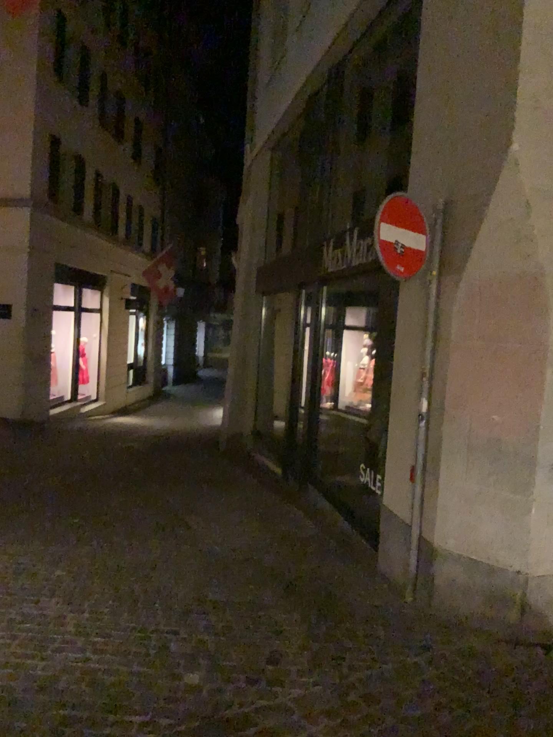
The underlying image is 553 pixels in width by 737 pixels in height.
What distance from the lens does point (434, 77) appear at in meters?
4.37

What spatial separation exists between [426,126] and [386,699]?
3642 mm

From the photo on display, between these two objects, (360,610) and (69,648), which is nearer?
(69,648)

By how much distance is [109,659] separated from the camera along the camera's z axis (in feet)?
10.0

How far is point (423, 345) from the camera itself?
428 centimetres

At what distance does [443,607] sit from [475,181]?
8.77ft

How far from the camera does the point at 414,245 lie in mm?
3893

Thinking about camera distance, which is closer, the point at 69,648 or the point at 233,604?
the point at 69,648

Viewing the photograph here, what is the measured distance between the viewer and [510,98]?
3.44m

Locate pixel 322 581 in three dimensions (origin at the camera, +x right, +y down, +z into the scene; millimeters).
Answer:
(337, 1579, 4391)

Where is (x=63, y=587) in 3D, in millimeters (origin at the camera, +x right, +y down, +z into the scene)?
(-1355, 1450, 3932)

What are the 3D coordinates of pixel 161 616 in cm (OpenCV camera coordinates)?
(-67, 150, 361)

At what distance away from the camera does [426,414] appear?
4.15 meters

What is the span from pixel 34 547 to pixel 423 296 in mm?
3419

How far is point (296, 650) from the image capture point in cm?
327

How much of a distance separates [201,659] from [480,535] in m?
1.82

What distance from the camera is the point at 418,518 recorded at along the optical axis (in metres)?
4.22

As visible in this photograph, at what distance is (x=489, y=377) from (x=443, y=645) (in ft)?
5.15

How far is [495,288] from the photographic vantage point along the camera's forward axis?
368cm

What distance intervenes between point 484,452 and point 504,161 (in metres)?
1.71
